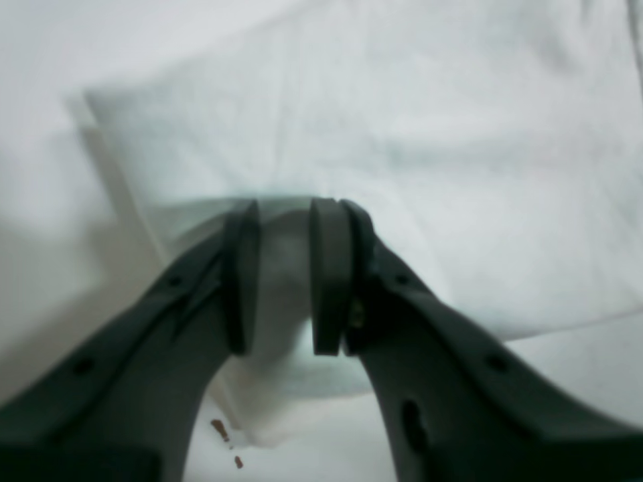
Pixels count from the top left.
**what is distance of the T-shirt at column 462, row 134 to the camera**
14.9 cm

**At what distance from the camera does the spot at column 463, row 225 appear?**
15.1 cm

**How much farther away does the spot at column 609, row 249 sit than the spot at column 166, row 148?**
2.6 cm

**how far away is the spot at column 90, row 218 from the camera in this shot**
14.5 cm

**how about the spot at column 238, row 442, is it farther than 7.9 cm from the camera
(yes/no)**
yes

